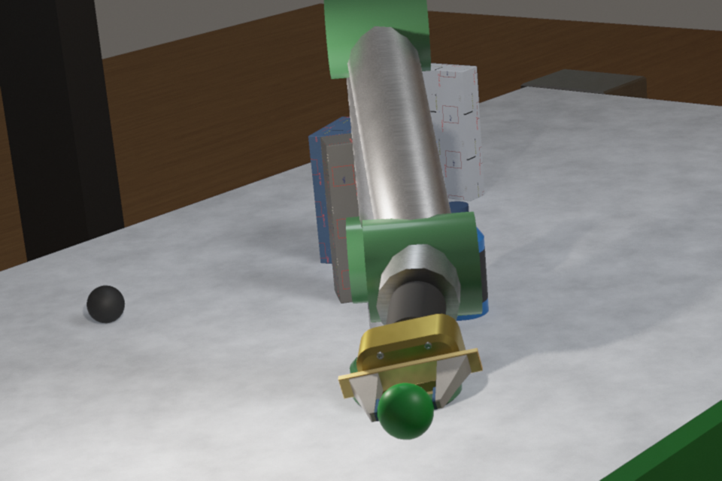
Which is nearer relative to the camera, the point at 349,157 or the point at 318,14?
the point at 349,157

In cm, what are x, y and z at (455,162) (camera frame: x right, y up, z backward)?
(12.6, 10.4, -216.3)

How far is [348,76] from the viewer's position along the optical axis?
142.6cm

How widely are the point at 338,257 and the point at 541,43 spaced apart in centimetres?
508.3

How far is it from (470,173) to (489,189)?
66 mm

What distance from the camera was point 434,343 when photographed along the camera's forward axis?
1.113 m

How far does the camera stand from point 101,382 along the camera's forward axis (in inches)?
65.28

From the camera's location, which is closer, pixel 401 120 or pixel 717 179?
pixel 401 120

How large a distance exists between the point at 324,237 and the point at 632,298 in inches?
15.56

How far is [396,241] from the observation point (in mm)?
1250

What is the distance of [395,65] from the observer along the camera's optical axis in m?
1.363

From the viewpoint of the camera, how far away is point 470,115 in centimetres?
214.0

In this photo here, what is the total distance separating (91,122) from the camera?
3148mm

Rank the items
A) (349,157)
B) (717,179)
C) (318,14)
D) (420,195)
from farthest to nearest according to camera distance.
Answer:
(318,14) > (717,179) > (349,157) > (420,195)

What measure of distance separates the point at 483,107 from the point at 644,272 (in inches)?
34.70

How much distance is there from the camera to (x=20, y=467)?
4.851 feet

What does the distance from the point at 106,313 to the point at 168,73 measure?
16.724ft

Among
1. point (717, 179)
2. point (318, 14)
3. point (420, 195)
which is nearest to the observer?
point (420, 195)

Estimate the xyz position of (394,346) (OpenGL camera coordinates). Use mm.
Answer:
(23, -73, -1118)

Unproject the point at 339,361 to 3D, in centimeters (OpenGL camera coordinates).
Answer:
(-2.2, -12.4, -165.9)

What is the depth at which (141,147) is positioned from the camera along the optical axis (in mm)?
5599

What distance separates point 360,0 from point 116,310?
0.573 m

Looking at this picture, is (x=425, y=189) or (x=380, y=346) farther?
(x=425, y=189)
